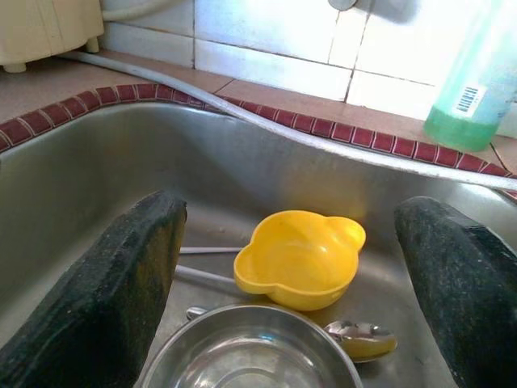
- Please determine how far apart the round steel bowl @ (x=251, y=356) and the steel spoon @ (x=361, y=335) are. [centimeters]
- Around 10.3 centimeters, point to point.
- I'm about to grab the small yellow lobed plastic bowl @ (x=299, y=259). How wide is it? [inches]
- Around 4.2 inches across.
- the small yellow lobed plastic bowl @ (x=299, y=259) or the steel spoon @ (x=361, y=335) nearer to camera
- It looks like the steel spoon is nearer.
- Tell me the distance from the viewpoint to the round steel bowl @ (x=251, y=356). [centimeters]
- Somewhere near 28.4 centimeters.
